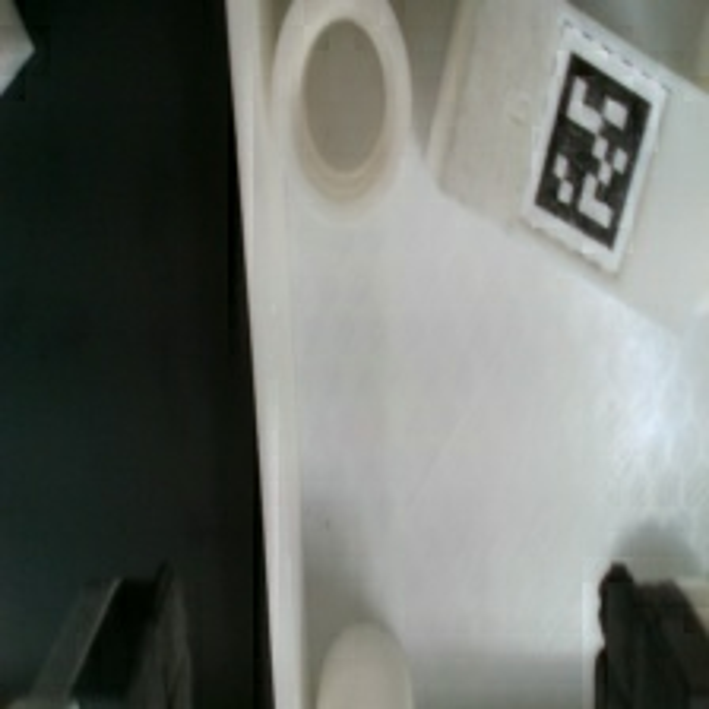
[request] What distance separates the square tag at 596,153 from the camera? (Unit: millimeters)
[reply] roughly 112 millimeters
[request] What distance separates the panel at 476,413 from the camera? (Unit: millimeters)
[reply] roughly 158 millimeters
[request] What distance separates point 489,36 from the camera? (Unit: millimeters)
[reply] roughly 107 millimeters
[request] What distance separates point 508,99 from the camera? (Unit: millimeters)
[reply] roughly 110 millimeters
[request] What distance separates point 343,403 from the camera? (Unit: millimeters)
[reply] roughly 158 millimeters
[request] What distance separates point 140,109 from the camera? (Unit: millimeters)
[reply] roughly 145 millimeters
